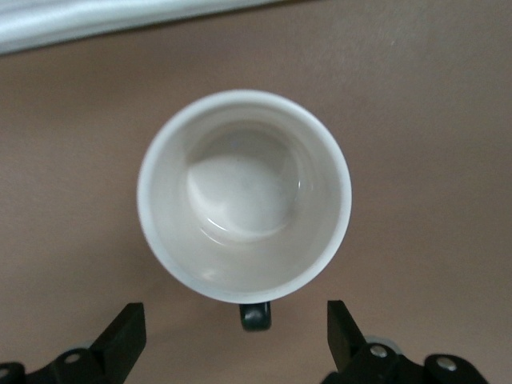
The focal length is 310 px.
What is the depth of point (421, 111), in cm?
21.7
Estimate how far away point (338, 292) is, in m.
0.231
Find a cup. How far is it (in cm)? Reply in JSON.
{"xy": [244, 191], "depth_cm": 21.7}
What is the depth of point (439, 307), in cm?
23.3
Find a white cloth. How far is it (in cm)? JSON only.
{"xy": [30, 23], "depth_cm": 19.8}
